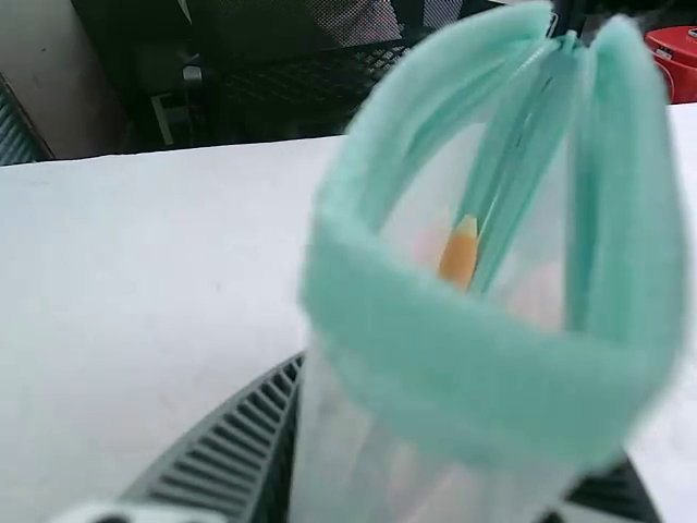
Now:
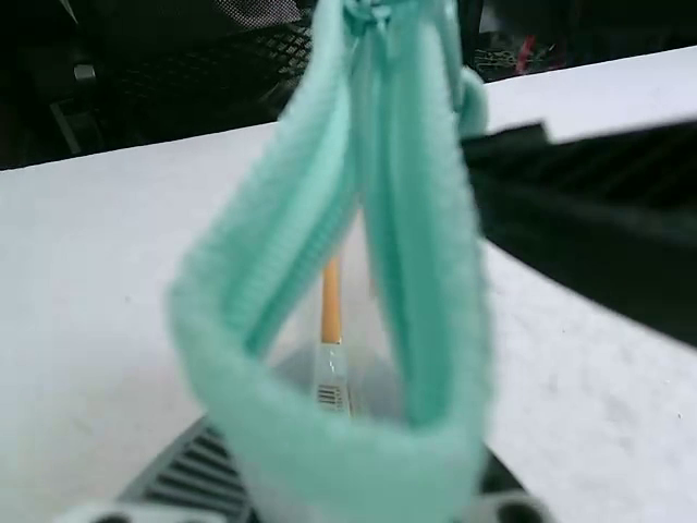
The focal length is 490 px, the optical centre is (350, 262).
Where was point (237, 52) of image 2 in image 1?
[336, 66]
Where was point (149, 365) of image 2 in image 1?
[229, 353]
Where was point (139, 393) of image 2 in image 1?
[218, 379]
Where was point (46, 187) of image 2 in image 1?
[151, 175]
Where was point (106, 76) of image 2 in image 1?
[213, 79]
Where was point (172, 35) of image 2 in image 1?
[278, 45]
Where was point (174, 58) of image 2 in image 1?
[277, 66]
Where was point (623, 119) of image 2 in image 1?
out of view
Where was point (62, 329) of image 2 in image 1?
[153, 308]
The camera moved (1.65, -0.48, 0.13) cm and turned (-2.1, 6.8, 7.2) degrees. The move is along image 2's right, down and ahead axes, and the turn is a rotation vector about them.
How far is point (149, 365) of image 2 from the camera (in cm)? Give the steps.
Match in image 1: (229, 353)
Lens distortion: small
With the camera's turn undone = (229, 353) rotated by (2.1, -6.8, -7.2) degrees = (178, 356)
Parallax in x = 178 − 149 = 29 px
Pixels from centre = 178 − 350 = -172 px
Depth = (focal length × move right − pixels from centre × move ahead) ÷ parallax = (490 × 1.65 − (-172) × 0.13) ÷ 29 = (808.5 − (-22.36)) ÷ 29 = 830.86 ÷ 29 = 28.7 cm
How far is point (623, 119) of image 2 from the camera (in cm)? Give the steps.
Match in image 1: out of view, so can't triangulate
Depth ≈ 48.9 cm
